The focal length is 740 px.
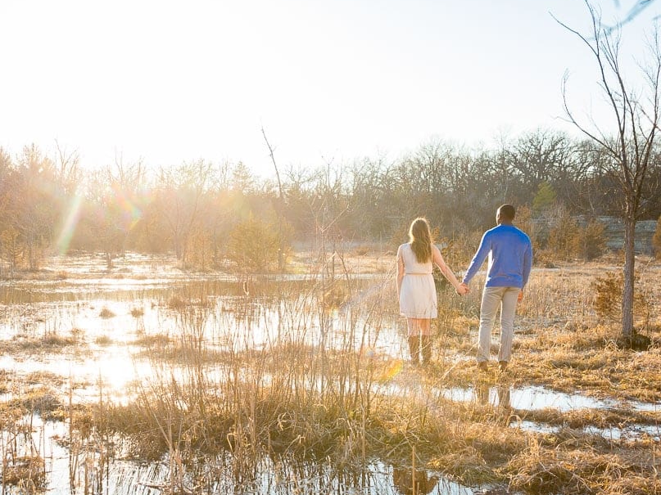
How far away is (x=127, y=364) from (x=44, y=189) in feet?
115

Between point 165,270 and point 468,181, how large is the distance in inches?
1452

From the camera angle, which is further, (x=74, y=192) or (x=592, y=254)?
(x=74, y=192)

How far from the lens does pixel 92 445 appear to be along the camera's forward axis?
18.2 ft

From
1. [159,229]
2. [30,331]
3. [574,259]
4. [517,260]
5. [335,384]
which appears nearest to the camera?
[335,384]

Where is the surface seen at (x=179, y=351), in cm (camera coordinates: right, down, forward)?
(-172, 118, 836)

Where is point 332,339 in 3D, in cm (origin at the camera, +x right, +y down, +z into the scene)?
(1, 76, 622)

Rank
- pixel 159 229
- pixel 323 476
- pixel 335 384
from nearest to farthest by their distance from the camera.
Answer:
pixel 323 476
pixel 335 384
pixel 159 229

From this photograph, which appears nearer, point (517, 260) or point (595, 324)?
point (517, 260)

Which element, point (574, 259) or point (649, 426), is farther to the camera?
point (574, 259)

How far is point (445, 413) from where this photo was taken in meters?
6.24

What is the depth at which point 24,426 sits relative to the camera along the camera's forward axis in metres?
5.78

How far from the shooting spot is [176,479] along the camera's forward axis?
15.7 feet

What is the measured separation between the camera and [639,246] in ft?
135

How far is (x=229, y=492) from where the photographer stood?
4779 mm

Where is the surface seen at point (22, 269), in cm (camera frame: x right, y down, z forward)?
(-1166, 84, 2728)

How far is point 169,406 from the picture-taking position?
585 cm

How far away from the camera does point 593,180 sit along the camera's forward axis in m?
45.8

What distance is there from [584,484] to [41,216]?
3370 cm

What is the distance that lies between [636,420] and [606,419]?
0.28m

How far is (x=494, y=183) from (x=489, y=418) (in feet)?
187

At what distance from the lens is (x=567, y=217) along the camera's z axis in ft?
125

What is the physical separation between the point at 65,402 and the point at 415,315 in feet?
12.4
